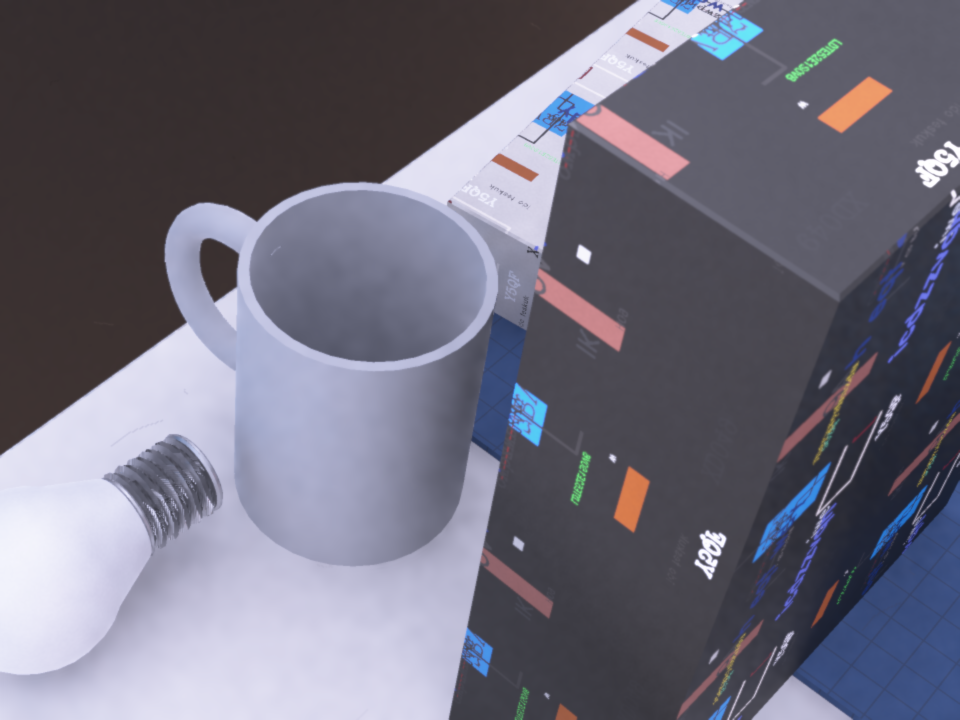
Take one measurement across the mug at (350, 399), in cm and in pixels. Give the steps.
True size ≈ 11.0 cm
Endpoints: (320, 187), (374, 564)
Apparent size = √((374 − 320)² + (564 − 187)²) = 381 px
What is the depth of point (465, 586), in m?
0.52
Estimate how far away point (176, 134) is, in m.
0.96
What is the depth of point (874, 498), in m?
0.44
